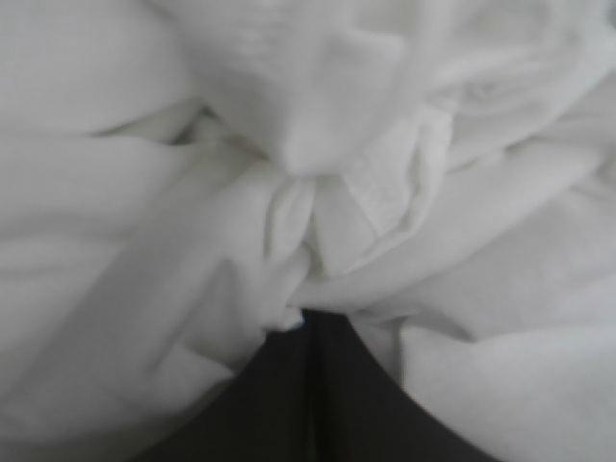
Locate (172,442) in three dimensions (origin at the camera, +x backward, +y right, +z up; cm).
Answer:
(-6.2, -1.7, -3.0)

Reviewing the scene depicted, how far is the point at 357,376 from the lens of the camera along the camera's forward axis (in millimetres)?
83

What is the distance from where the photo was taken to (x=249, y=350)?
9.8 centimetres

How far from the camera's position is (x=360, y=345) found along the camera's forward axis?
9.4 centimetres

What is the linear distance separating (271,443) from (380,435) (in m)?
0.015

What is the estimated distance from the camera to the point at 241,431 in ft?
0.215

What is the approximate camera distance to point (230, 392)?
77 millimetres

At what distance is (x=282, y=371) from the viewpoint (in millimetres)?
84

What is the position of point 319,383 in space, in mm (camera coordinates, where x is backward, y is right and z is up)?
(-95, 2, -35)

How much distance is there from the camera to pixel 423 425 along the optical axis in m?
0.068

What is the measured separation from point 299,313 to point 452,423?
4.1cm

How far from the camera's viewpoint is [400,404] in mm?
74

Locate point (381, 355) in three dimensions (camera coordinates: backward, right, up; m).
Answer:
(-0.108, 0.017, -0.033)

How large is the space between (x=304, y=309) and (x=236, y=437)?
0.148 feet

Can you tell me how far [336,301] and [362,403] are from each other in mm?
29

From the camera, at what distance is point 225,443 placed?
0.062m
